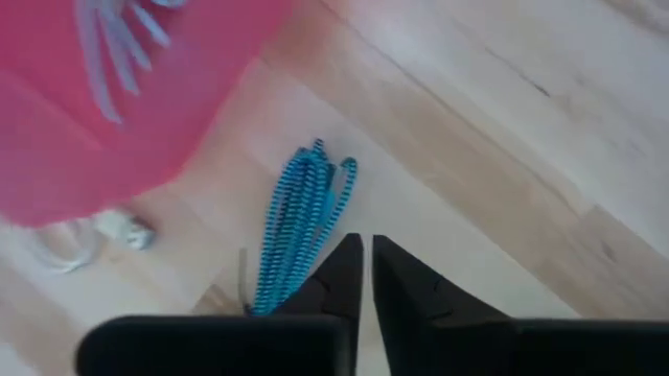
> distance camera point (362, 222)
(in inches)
6.4 inches.
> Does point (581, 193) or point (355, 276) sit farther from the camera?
Point (581, 193).
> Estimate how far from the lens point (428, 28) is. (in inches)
6.0 inches.
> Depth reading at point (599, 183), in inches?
5.8 inches.
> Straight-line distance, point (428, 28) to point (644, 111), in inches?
3.8 inches.
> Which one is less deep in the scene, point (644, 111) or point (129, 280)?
Point (644, 111).
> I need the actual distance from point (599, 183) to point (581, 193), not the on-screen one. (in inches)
0.3 inches.
